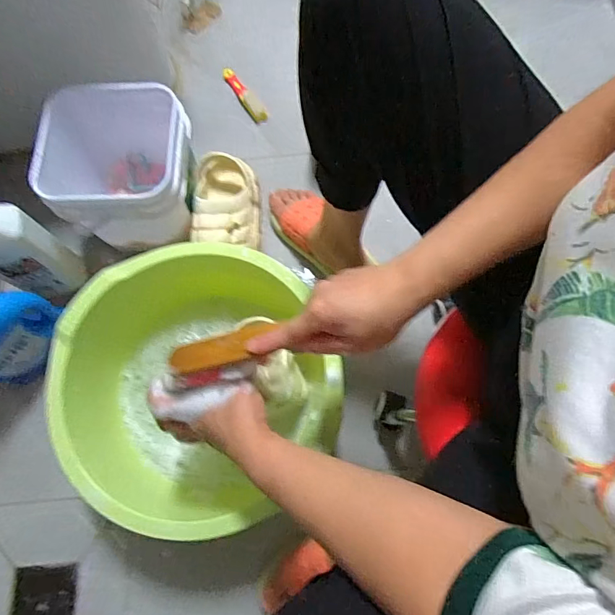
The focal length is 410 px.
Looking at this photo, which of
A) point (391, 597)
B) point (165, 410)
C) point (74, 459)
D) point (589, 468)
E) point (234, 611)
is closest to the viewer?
point (589, 468)

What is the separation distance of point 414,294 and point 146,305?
0.442 metres

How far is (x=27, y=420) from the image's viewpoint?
0.725 meters

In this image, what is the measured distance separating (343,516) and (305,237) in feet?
1.638

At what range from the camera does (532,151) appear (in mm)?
313

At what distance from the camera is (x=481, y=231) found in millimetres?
315

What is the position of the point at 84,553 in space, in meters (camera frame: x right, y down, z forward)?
(-0.346, 0.381, 0.634)

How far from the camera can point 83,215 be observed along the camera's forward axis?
61.0 cm

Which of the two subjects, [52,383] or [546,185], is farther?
[52,383]

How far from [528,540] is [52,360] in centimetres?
54.7

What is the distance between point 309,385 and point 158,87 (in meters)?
0.513

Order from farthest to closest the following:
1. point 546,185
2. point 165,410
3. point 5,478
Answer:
point 5,478 → point 165,410 → point 546,185

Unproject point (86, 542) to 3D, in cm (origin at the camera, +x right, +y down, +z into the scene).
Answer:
(-34.4, 36.7, 63.7)

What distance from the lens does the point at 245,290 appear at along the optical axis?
0.667 m

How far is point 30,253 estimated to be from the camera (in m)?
0.614

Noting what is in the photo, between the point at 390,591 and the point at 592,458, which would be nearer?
the point at 592,458

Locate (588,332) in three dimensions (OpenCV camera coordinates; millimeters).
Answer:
(144, 13, 210)

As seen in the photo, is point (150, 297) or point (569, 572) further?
point (150, 297)

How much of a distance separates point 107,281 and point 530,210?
20.19 inches

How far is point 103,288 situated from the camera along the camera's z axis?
1.843ft

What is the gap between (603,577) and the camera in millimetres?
171

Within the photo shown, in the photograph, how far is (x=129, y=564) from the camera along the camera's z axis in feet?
2.058

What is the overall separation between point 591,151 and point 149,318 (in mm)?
586
